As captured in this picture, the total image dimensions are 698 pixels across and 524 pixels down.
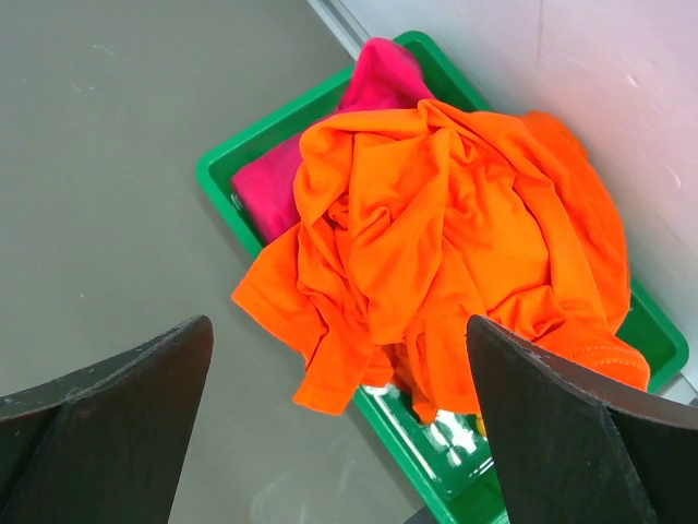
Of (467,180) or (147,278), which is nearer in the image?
(467,180)

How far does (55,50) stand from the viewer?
43.4 cm

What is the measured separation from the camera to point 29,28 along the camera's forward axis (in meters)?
0.437

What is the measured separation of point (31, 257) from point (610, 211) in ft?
1.609

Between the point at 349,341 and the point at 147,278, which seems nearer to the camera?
the point at 349,341

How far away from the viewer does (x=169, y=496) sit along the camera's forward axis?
0.376 ft

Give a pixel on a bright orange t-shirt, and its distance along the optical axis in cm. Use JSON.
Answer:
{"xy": [436, 240], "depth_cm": 25.6}

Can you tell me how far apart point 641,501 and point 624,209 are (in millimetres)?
340

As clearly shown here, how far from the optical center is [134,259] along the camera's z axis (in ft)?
1.297

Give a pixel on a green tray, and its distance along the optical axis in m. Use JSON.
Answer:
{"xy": [224, 175], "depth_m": 0.372}

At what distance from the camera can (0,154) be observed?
1.340 feet

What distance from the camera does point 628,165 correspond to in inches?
12.38

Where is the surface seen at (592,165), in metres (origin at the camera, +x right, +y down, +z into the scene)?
(0.196, -0.081, 0.341)

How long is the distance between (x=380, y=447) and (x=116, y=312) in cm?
26.5

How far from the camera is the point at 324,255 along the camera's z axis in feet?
0.952

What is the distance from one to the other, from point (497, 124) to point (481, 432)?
25.4 centimetres

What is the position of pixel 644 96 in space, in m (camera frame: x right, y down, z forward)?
(0.192, -0.110, 0.275)

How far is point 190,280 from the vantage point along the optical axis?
0.394 metres

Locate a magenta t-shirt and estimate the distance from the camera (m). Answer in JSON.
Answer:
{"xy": [371, 82], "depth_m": 0.382}
